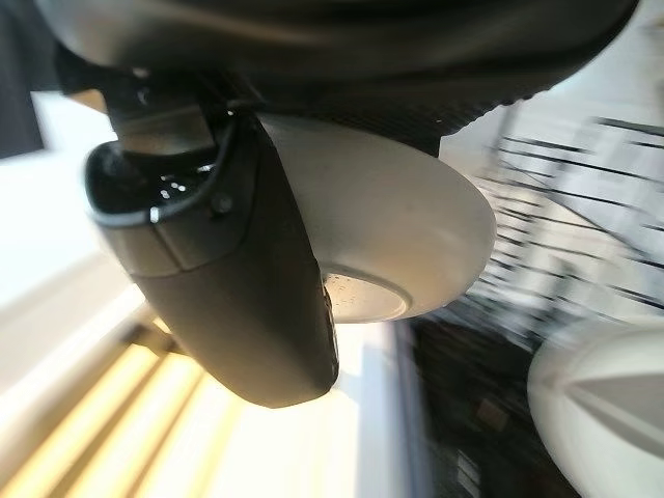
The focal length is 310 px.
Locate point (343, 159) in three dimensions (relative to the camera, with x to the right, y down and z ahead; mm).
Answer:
(3, -28, 87)

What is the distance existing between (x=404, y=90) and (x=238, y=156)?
3.6 centimetres

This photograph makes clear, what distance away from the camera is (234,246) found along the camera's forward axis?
0.064 m

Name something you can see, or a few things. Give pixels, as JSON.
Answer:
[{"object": "pale plate", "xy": [603, 407]}]

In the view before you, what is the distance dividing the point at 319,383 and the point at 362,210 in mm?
59

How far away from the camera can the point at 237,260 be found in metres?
0.066

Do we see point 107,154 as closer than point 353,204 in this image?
Yes

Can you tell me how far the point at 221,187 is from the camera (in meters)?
0.059

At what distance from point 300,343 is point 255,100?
6.2cm

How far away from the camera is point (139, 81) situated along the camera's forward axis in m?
0.053

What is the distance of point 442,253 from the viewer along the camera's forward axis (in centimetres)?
10.7

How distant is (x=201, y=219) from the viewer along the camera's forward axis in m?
0.060

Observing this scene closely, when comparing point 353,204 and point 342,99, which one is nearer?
point 342,99

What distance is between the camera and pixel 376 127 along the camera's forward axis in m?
0.077

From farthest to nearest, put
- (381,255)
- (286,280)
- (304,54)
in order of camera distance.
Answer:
(381,255) > (286,280) > (304,54)

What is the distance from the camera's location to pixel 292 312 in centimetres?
8.2

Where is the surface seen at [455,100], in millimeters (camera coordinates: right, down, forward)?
(26, -33, 65)
